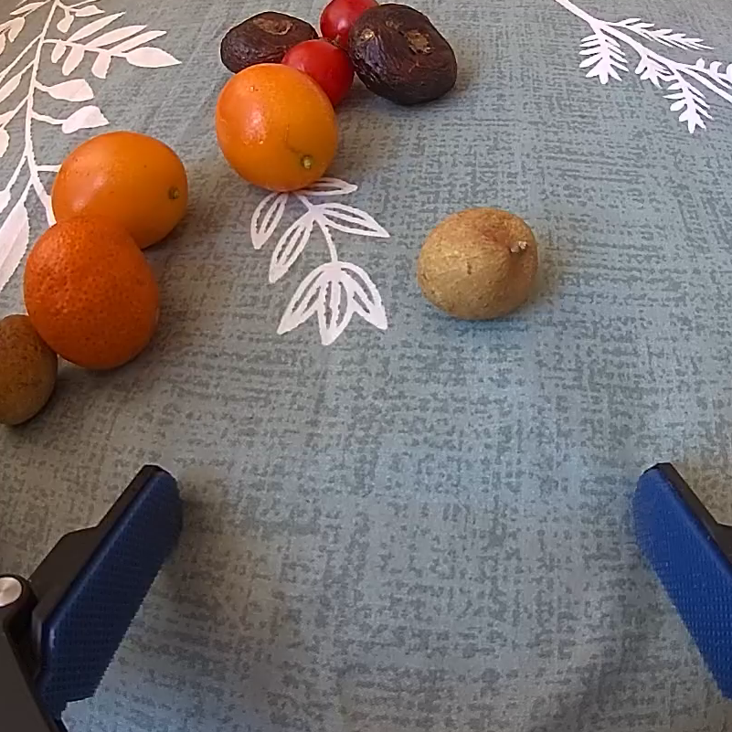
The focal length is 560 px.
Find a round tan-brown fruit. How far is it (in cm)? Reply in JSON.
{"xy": [478, 262], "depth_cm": 12.2}
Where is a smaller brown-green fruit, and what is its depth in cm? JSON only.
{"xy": [10, 368], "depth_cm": 11.2}
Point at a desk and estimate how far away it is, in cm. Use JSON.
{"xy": [498, 539], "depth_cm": 10.5}
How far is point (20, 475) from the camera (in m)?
0.11
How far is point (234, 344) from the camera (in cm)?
13.7
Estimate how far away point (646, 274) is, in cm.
14.3
